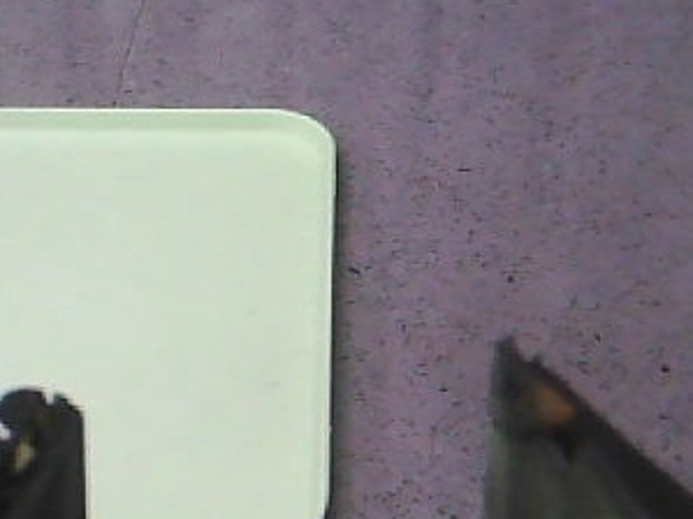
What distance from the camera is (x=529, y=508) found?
4.09 inches

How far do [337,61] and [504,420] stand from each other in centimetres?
52.0

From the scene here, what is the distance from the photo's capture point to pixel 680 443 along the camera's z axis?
0.411 metres

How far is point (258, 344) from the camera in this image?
0.442m

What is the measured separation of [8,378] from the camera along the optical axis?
16.71 inches

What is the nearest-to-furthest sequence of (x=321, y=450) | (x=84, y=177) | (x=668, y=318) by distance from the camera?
(x=321, y=450) → (x=668, y=318) → (x=84, y=177)

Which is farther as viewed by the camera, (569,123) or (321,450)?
(569,123)

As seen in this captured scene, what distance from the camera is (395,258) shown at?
485 mm

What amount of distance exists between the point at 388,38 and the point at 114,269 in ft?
0.774

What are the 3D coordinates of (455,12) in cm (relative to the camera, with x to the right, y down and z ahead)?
(6.3, -14.2, 65.6)

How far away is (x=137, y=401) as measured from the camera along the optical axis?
16.45 inches

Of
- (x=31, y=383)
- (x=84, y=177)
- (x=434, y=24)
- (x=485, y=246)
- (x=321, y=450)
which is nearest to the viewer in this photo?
(x=321, y=450)

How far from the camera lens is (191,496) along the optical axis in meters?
0.385

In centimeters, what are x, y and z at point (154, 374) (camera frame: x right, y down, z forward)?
(-7.2, 4.3, 42.8)

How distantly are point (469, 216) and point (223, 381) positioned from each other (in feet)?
0.471

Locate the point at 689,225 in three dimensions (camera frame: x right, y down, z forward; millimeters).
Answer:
(146, -15, 505)

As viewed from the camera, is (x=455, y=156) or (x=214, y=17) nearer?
(x=455, y=156)

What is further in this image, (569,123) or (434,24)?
(434,24)

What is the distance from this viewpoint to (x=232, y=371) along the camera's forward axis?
430 mm

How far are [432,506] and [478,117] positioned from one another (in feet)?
0.788

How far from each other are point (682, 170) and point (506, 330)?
142mm

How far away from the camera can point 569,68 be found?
607 millimetres

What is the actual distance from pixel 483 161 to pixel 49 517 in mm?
452
